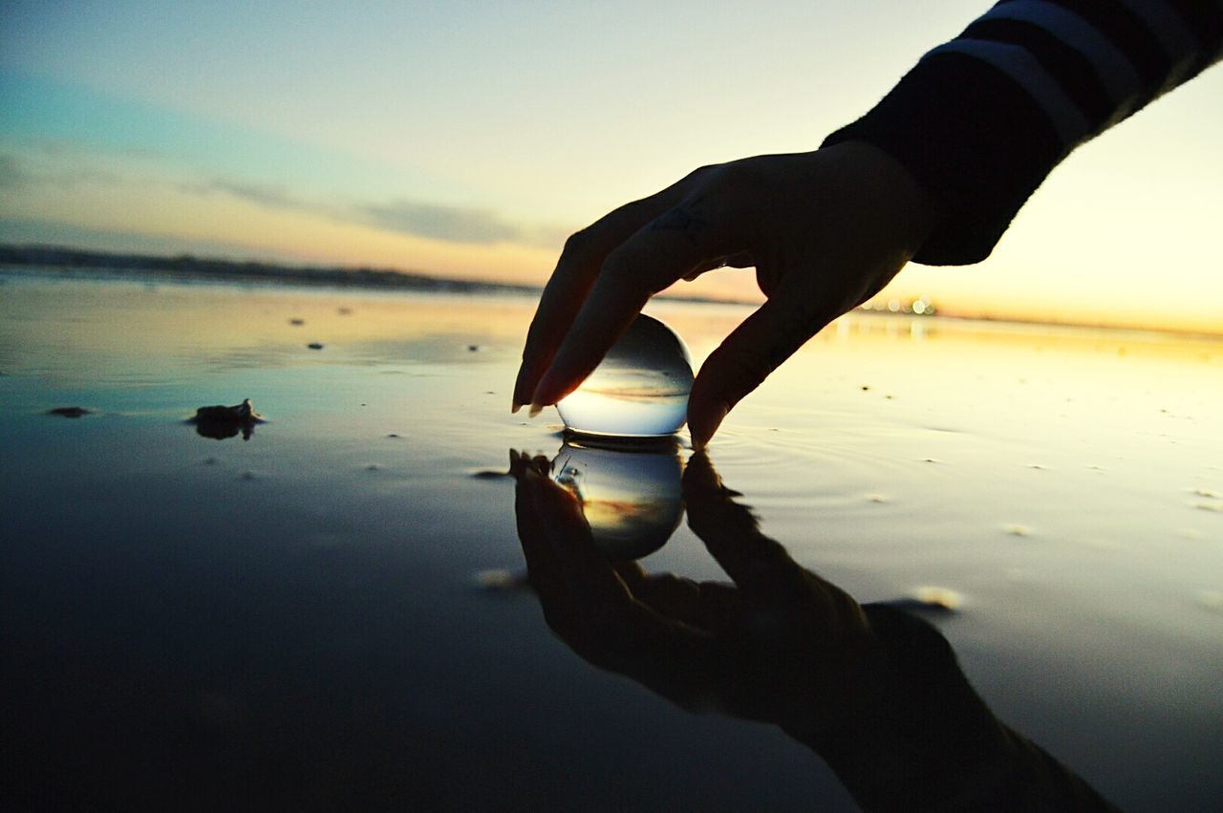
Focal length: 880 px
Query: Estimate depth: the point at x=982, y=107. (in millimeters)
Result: 356 millimeters
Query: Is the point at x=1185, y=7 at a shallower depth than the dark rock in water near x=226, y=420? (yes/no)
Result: yes
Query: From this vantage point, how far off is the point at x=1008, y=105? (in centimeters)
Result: 35.6 centimeters
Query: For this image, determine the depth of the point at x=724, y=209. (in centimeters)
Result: 36.9 centimeters
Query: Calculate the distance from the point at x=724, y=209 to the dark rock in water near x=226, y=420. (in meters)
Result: 0.353 meters
